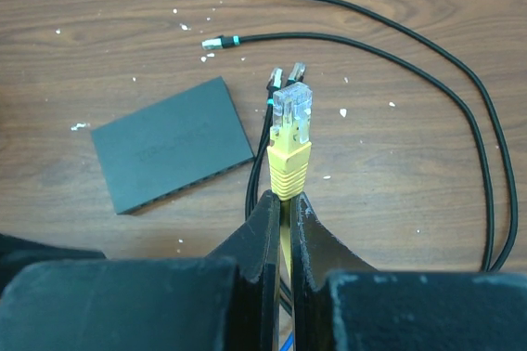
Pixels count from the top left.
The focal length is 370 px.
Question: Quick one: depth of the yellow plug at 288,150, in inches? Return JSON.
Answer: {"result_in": 4.7}

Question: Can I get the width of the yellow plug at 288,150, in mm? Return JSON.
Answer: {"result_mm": 14}

